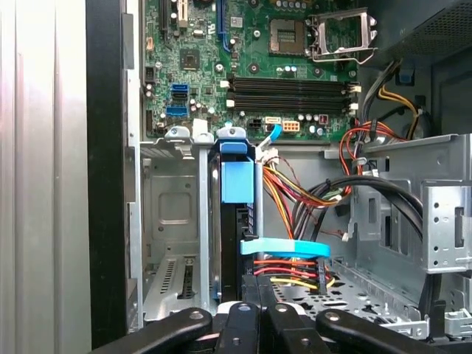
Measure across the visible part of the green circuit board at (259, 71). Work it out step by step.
Actual span ≈ 24.7 cm
Opposite edges: (144, 71), (356, 71)
Apparent span = 356 - 144 = 212 px
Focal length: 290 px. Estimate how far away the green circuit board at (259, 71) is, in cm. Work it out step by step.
Distance from the camera = focal length * actual span / apparent span = 290 * 24.7 / 212 = 33.8 cm
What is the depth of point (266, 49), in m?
0.337
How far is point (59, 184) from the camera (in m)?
0.326
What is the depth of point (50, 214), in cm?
32.5
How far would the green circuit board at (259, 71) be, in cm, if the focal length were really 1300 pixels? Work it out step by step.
Distance from the camera = focal length * actual span / apparent span = 1300 * 24.7 / 212 = 151.5 cm
